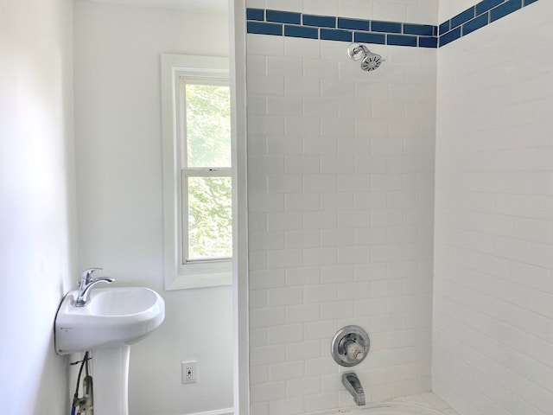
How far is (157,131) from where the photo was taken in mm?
2336

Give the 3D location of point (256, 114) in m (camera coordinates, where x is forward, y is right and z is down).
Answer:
(1.48, -0.08, -0.35)

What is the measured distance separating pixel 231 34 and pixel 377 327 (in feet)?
4.23

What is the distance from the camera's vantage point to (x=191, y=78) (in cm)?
243

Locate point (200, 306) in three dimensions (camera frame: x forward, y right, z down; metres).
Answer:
(2.47, -0.47, 0.61)

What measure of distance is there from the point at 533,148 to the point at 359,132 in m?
0.60

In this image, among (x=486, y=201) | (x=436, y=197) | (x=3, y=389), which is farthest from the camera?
(x=436, y=197)

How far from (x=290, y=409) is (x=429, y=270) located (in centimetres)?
80

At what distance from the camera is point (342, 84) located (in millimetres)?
1552

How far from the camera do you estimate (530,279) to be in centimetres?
121

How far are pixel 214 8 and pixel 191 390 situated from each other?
2.31m

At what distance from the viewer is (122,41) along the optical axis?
2.26 meters

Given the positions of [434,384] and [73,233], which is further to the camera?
[73,233]

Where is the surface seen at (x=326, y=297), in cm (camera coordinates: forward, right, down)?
(158, 20, 36)

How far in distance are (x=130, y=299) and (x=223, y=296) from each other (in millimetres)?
552

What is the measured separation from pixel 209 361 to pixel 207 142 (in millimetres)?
1380

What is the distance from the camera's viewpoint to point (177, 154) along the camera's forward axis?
7.93ft

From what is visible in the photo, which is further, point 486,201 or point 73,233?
point 73,233

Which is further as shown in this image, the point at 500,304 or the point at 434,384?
the point at 434,384

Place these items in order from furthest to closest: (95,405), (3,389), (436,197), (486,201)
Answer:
(95,405) > (436,197) > (486,201) > (3,389)

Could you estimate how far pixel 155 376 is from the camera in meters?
2.44

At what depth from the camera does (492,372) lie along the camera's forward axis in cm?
138

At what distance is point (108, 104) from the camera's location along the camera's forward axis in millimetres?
2262
